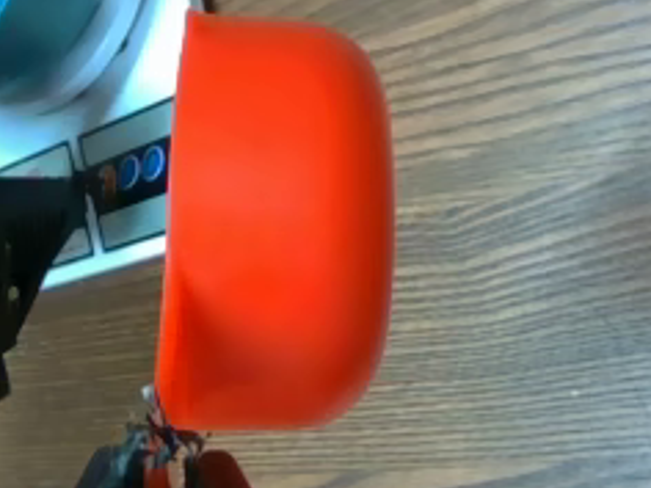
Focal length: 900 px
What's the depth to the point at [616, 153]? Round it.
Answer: 31 centimeters
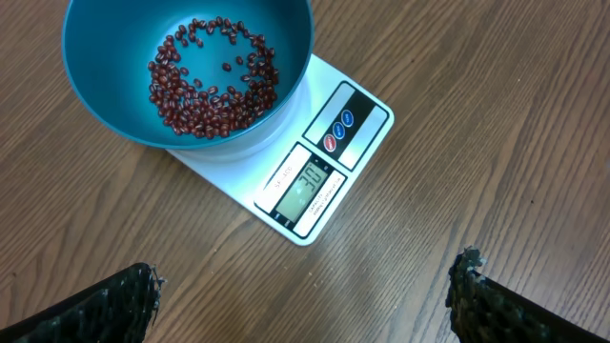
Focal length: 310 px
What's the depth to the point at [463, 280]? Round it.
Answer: 9 centimeters
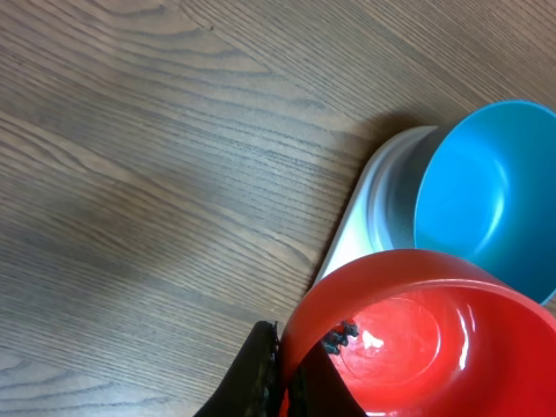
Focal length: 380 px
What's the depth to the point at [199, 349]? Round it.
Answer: 32 centimeters
